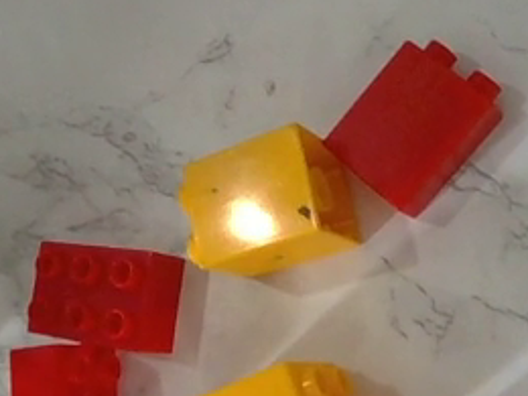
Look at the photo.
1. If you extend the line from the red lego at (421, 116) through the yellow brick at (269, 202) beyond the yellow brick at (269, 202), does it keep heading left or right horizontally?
left
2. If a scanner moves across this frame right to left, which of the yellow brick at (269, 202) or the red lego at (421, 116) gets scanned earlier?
the red lego
